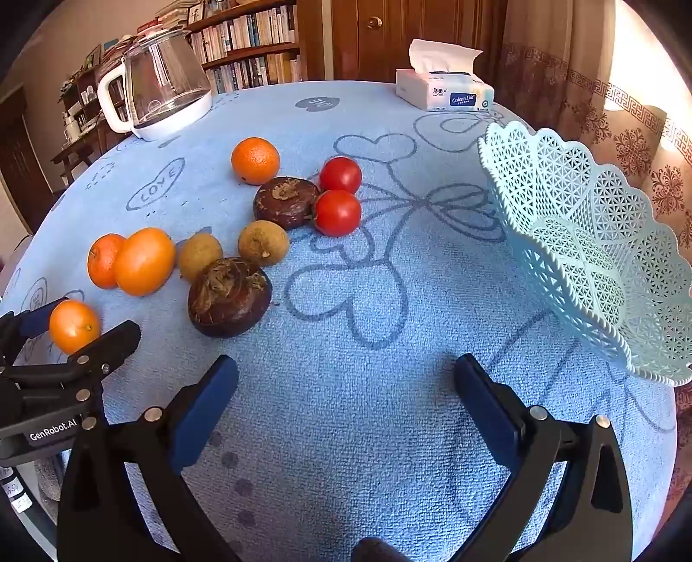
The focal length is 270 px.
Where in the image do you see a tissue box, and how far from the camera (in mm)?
(445, 93), 270 mm

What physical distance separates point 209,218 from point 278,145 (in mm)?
106

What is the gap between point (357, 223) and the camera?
0.146 metres

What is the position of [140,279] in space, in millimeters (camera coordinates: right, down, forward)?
(-115, -3, 119)

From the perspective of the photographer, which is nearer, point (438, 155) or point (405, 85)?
point (438, 155)

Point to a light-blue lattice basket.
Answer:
(597,242)

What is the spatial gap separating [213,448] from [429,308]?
4.70 inches

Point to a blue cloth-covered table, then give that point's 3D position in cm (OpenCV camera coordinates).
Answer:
[389, 432], at (1.8, 5.9, 9.3)

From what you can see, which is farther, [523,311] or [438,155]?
[438,155]

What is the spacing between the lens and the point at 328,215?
140mm

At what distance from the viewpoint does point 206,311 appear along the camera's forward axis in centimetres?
10.6

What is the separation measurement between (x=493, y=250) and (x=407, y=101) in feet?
0.966

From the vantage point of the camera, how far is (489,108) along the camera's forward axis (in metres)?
0.298

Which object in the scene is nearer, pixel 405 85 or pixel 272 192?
pixel 272 192

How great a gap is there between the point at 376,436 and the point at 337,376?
0.031m

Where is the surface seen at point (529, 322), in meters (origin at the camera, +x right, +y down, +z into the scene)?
(0.099, 0.021, 0.116)

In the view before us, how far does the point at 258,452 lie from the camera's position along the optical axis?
88mm

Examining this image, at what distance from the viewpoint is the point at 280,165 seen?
0.205 m

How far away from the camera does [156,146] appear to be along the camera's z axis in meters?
0.271

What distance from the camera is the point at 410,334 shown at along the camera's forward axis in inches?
4.62
